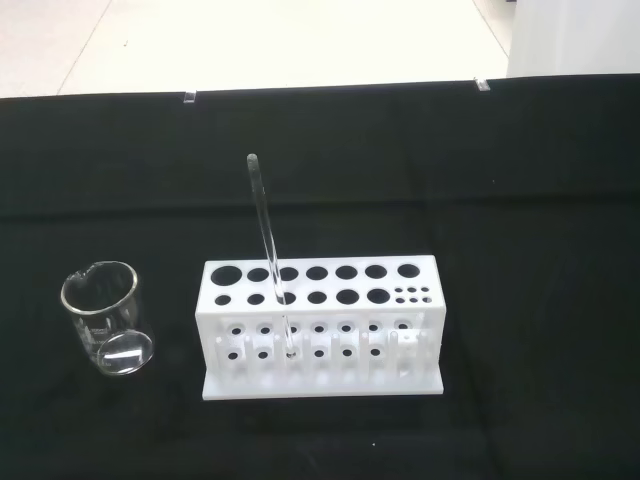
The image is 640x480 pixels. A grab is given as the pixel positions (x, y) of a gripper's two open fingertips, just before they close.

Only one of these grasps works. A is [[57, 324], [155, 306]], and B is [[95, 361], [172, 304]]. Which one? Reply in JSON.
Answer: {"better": "A", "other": "slips"}

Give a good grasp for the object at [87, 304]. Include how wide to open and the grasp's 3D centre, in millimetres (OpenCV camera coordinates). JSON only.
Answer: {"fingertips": [[57, 324], [153, 290]], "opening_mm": 90, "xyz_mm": [-206, 63, 586]}

